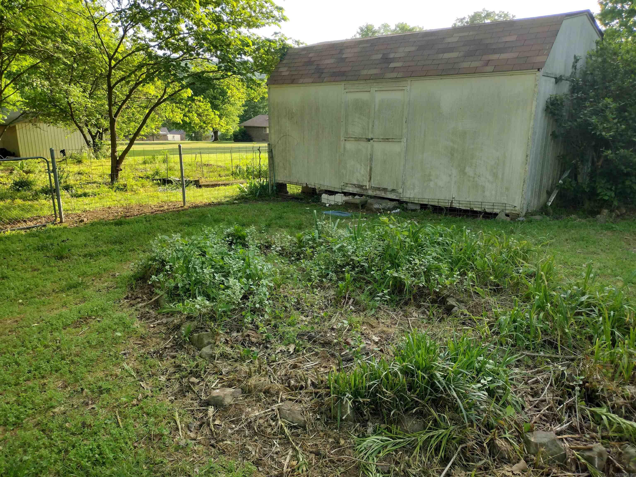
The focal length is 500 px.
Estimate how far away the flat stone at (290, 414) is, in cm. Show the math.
Opposite edges: (278, 409), (306, 420)
Actual span ≈ 15.5 cm
Span in the image = √((306 - 278)² + (420 - 409)²) = 30 px
Distance = focal length · actual span / span in the image = 500 · 15.5 / 30 = 258.3 cm
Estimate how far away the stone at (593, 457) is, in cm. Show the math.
Opposite edges: (579, 451), (603, 470)
Actual span ≈ 13.2 cm
Span in the image = √((603 - 579)² + (470 - 451)²) = 31 px
Distance = focal length · actual span / span in the image = 500 · 13.2 / 31 = 212.9 cm
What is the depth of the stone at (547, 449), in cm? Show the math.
Opposite edges: (525, 448), (564, 448)
Actual span ≈ 17.5 cm
Span in the image = 564 - 525 = 39 px
Distance = focal length · actual span / span in the image = 500 · 17.5 / 39 = 224.4 cm
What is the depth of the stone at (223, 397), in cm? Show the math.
Opposite edges: (205, 399), (241, 392)
Actual span ≈ 20.7 cm
Span in the image = √((241 - 205)² + (399 - 392)²) = 37 px
Distance = focal length · actual span / span in the image = 500 · 20.7 / 37 = 279.7 cm
